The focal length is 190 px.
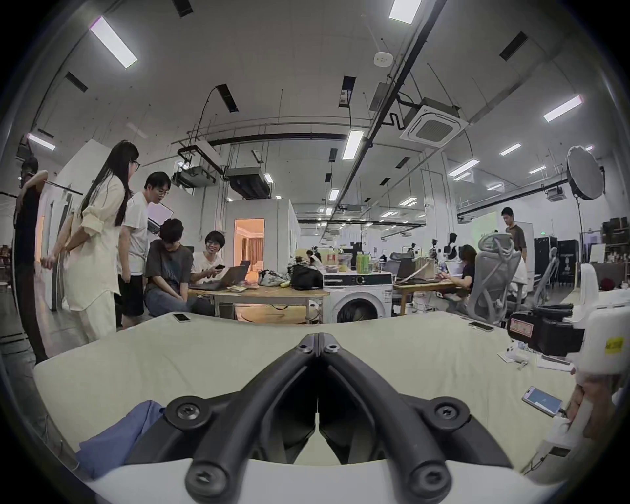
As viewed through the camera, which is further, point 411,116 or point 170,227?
point 411,116

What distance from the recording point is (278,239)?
632.2 centimetres

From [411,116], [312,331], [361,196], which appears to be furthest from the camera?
[361,196]

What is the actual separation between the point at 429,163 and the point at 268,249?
269.94 inches

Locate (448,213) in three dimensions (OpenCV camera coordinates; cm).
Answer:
(488.4, -144.8, 563.5)

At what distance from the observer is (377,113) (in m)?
2.926

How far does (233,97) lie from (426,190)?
7.173 m

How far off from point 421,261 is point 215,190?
6.323 metres

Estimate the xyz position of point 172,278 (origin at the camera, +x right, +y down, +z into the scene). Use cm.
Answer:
(-113.8, 20.5, 119.8)

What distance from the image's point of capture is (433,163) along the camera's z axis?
5.739 meters

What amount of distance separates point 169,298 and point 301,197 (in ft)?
26.160

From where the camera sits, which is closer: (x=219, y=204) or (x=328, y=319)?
(x=328, y=319)

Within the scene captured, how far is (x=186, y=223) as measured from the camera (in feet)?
16.054

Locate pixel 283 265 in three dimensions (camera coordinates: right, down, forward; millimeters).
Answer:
(-1079, 451, 6250)

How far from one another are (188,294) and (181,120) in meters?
6.172

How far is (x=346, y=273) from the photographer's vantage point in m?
1.527

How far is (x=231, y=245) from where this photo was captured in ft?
19.983

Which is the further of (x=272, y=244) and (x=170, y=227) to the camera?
(x=272, y=244)

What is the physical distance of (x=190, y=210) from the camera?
5051 millimetres

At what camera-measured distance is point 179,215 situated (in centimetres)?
458.4

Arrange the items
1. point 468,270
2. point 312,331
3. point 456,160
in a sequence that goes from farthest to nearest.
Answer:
1. point 456,160
2. point 468,270
3. point 312,331

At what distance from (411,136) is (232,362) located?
4072 mm

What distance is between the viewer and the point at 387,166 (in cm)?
745.1
